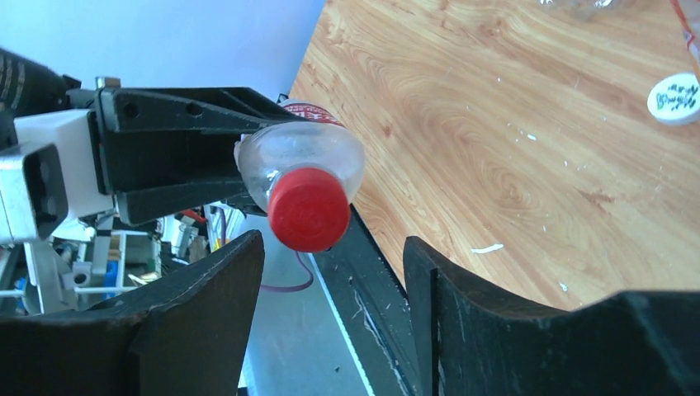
Reading the picture as a north-up map, is the red cap near x=309, y=205 further south than the white cap near x=674, y=95? yes
Rotate this picture by 180°. Which side is the red cap near x=309, y=205 on relative to the white cap near x=674, y=95, right or left? right
Which fits the blank to make this false, farther from or closer to: 'the white cap near x=674, y=95 is ___ the camera than the red cap near x=309, y=205'? closer to
If you average the pixel positions of the red cap near x=309, y=205 and the white cap near x=674, y=95, is the result to the right or left of the white cap near x=674, y=95? left
